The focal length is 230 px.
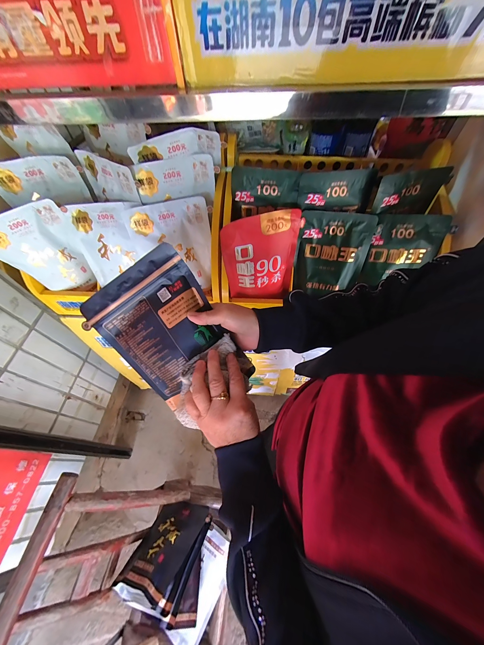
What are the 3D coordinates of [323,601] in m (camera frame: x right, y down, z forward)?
(0.055, 0.188, 0.155)

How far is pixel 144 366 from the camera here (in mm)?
349

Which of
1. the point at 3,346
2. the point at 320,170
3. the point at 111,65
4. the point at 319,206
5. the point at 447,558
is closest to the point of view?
the point at 447,558

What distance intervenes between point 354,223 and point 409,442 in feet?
1.52

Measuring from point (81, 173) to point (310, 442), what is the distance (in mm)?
702

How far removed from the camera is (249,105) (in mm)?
272

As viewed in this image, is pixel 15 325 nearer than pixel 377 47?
No

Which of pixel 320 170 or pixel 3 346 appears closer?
pixel 320 170

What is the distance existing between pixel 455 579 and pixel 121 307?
0.38 metres

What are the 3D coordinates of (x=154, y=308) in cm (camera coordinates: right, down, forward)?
(-12.5, -2.0, 33.0)

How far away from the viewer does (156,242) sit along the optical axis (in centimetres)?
51.4

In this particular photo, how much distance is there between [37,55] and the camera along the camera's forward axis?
0.861 ft

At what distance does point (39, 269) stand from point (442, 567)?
2.558 ft

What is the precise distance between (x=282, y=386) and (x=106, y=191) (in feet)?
3.14

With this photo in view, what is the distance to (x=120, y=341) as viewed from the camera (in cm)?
34.2

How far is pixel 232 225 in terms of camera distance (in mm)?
436

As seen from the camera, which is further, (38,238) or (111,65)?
(38,238)

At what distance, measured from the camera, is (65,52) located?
25.9 cm

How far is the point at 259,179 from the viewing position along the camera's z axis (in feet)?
1.54

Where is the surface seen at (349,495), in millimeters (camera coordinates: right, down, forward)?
(79, 127, 169)

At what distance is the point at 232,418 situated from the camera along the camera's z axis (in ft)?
0.88

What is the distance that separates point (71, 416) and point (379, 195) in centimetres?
118.0

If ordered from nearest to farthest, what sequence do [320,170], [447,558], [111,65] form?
[447,558] < [111,65] < [320,170]
